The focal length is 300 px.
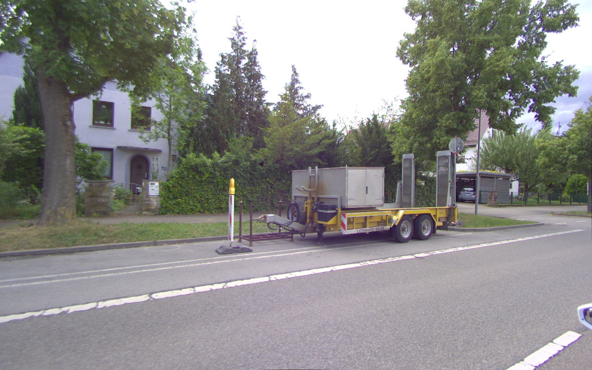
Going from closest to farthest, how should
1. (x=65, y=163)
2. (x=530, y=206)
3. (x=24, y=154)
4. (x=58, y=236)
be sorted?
1. (x=58, y=236)
2. (x=65, y=163)
3. (x=24, y=154)
4. (x=530, y=206)

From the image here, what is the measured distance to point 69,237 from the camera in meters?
7.12

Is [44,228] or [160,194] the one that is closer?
[44,228]

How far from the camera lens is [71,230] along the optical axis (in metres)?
7.32

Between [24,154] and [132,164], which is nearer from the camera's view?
[24,154]

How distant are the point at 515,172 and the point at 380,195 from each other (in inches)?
1090

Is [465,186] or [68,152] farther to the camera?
[465,186]

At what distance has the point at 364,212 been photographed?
7.95 m

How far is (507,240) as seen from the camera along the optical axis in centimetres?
897

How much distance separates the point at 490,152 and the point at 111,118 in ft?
105

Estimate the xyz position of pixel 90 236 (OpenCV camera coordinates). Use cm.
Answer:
(-504, 114, 735)

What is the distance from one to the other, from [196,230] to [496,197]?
2856cm

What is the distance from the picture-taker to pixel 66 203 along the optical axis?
7676 millimetres

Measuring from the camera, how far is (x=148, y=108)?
18.1m

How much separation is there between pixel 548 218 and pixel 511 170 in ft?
59.7

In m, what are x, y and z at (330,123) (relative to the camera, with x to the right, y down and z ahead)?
(1.69, -3.21, 15.90)

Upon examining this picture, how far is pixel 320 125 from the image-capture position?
1577 cm

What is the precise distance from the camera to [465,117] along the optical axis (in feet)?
47.8

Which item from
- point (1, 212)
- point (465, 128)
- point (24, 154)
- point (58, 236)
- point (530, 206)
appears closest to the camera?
point (58, 236)

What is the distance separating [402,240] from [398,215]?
70 centimetres

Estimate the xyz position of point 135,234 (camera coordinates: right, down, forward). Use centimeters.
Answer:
(-421, 117, 785)

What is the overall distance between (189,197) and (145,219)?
8.00 ft

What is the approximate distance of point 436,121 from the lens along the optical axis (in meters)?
13.3
